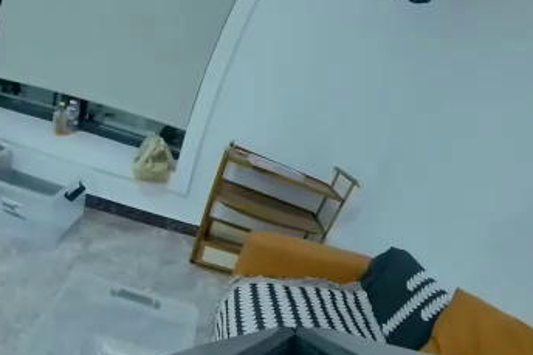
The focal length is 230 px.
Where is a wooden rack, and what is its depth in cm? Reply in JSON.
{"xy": [257, 191], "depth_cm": 140.9}
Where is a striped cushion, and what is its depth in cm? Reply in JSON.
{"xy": [253, 304], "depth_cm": 72.0}
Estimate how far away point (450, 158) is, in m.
0.90
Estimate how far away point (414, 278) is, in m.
0.84
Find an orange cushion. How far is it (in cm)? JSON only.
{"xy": [470, 329], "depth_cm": 52.0}
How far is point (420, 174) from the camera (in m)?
1.02
